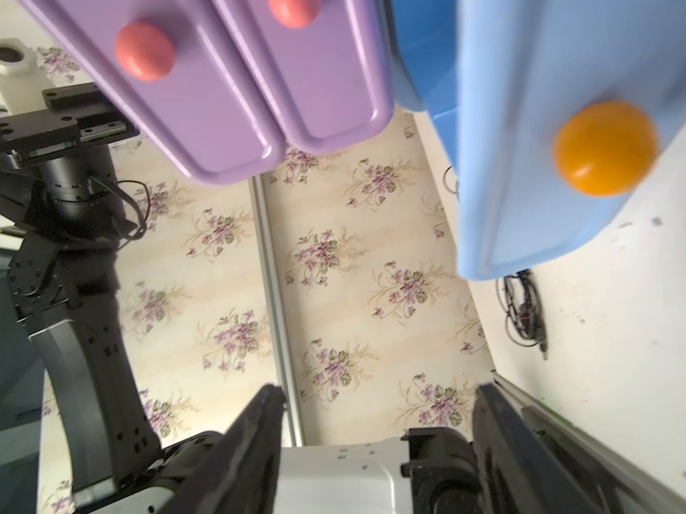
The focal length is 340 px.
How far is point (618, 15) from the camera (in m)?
0.07
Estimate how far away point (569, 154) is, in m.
0.09
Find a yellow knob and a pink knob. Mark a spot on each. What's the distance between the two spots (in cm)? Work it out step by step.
Yellow knob: at (606, 144), depth ≈ 8.6 cm
Pink knob: at (143, 45), depth ≈ 15.0 cm
Offset across the image ≈ 16.8 cm
Depth offset = 15.0 - 8.6 = 6.4 cm
Straight-line distance = sqrt(offset across the image^2 + depth offset^2) = sqrt(16.8^2 + 6.4^2) = 18.0 cm
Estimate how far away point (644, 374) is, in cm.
17.0
